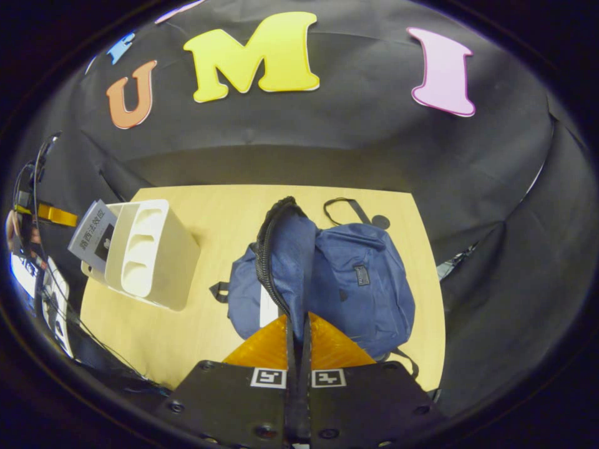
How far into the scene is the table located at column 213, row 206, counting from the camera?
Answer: 69.1 centimetres
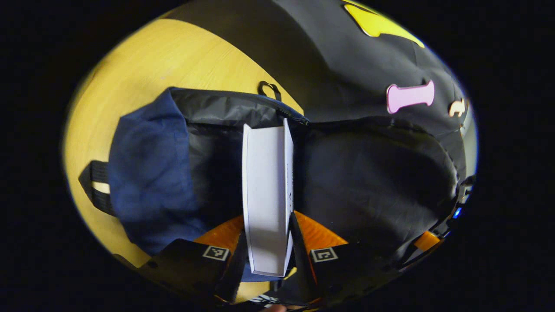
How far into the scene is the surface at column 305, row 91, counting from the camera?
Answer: 41.6 centimetres
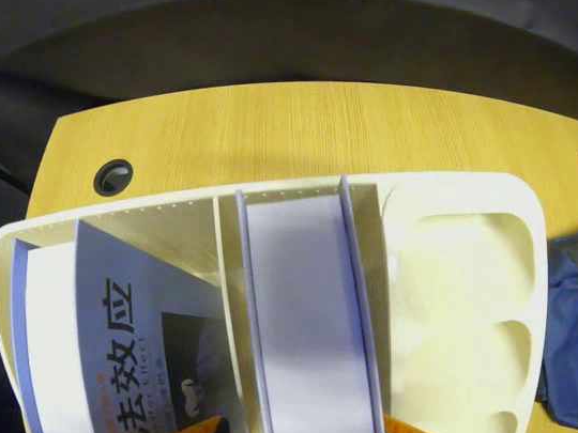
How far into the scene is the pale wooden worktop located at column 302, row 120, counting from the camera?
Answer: 39.6 centimetres
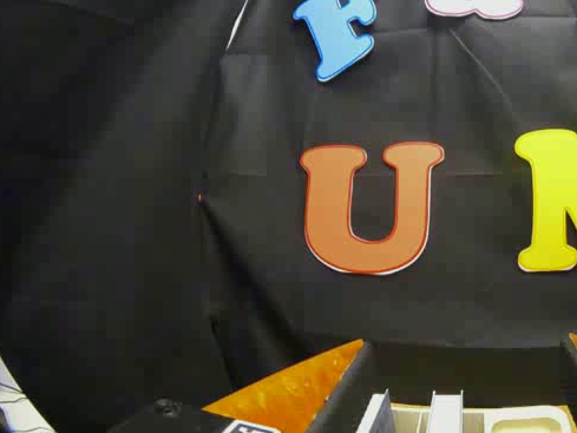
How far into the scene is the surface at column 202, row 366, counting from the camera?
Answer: 82.3 centimetres
